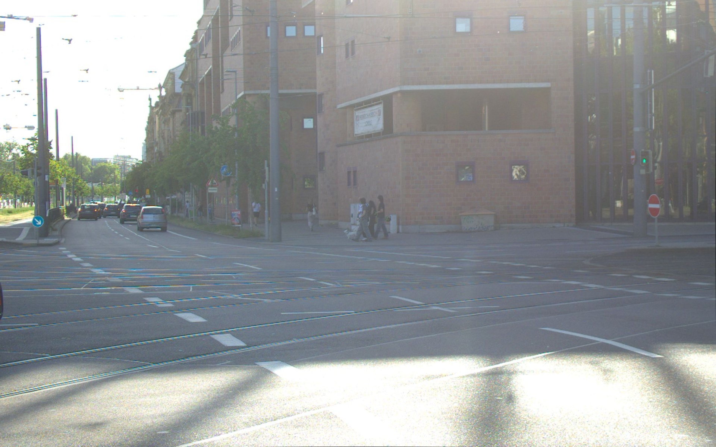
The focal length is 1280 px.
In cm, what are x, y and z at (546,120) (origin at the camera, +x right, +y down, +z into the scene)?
(882, -450, 5889)

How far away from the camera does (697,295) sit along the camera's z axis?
19.4 meters

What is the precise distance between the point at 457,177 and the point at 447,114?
13.1 metres

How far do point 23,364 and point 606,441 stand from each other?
274 inches

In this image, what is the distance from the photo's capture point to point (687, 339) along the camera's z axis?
1328 centimetres

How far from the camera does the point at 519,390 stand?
10.2 meters

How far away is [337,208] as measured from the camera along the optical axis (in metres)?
72.6

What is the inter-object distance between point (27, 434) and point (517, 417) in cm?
341

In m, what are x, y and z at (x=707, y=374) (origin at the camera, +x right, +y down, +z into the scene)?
(3.01, 1.32, 10.92)

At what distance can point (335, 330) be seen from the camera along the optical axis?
51.7 ft

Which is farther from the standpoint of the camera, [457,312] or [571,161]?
[571,161]

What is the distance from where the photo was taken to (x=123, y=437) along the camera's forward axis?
850 cm

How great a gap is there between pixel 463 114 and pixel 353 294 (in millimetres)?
51326

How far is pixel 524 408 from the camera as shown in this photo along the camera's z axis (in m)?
9.34

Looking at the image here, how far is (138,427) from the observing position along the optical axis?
29.1 feet

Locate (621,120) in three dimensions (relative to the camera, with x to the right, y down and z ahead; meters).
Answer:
(11.72, -4.33, 56.38)

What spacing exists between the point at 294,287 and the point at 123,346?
8.41 meters

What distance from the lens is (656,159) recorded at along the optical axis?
48.5 metres

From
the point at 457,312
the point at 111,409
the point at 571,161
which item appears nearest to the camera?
the point at 111,409

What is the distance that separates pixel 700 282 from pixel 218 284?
871cm

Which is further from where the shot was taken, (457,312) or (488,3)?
(488,3)

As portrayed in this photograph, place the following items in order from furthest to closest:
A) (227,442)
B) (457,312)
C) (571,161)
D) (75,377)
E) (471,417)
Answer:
1. (571,161)
2. (457,312)
3. (75,377)
4. (471,417)
5. (227,442)
